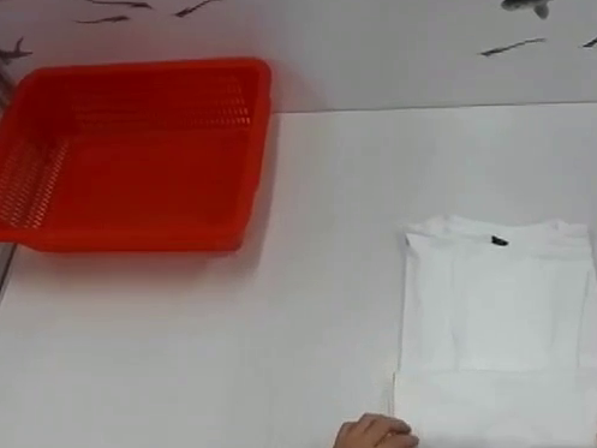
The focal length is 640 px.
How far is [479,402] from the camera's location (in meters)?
0.646

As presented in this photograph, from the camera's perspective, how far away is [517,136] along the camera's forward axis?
0.812 metres

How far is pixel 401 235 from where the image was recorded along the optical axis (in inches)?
30.18

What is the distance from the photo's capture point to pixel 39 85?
86.7 cm

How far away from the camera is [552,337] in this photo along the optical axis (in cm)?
67.0

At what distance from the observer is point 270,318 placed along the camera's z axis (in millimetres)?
751

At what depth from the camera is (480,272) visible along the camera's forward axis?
72.2 cm

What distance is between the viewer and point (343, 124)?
0.868m
